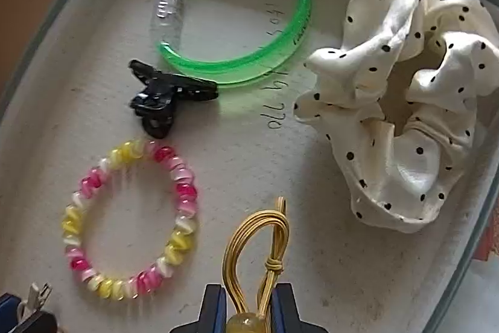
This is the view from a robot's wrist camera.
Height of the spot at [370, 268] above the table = 0.000 m
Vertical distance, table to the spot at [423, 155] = 0.025 m
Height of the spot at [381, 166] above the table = 0.028 m
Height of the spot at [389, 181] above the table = 0.027 m
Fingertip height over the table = 0.019 m
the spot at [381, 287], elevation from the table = 0.000 m
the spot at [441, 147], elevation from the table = 0.024 m
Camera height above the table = 0.148 m
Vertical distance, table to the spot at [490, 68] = 0.038 m
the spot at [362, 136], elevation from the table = 0.030 m
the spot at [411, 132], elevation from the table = 0.026 m
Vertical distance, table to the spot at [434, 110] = 0.029 m
